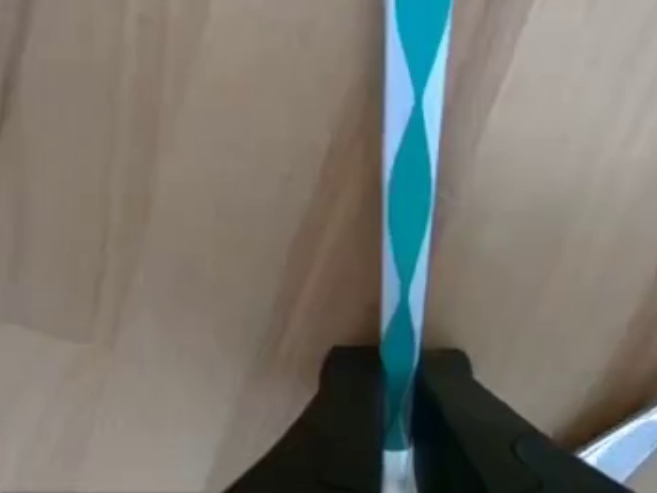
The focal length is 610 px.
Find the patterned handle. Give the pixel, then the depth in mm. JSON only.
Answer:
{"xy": [394, 360], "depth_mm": 87}

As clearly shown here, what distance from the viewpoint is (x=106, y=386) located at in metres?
0.086

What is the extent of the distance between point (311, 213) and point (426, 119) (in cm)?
1.9

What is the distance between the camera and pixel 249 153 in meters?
0.079

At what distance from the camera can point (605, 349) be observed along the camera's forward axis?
0.087 metres

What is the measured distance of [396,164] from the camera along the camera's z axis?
8.0 centimetres

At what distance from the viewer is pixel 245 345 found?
0.281ft

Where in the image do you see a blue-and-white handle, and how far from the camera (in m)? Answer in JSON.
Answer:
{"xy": [411, 147], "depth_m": 0.079}

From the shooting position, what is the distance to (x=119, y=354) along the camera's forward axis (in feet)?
0.279

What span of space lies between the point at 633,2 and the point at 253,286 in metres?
0.060

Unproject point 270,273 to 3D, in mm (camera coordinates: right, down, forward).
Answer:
(-8, 4, 83)

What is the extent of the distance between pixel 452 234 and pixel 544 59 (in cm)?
2.5

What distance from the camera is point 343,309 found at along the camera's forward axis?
0.085 m

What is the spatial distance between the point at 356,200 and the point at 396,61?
0.060ft

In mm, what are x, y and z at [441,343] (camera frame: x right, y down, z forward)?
(16, 14, 86)

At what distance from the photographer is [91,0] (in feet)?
0.241
